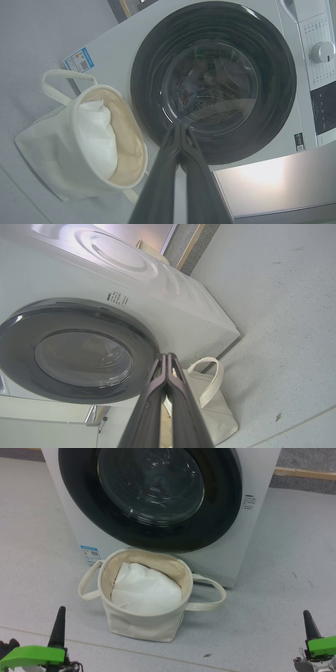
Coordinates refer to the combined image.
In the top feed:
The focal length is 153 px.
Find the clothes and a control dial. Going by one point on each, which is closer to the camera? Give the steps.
Clothes: at (188, 94), depth: about 60.7 cm
Control dial: at (323, 51), depth: about 37.2 cm
Compare the depths: 37.2 < 60.7
Closer to the camera: control dial
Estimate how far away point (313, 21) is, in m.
0.370
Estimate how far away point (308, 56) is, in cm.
39.9
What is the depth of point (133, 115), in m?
0.574
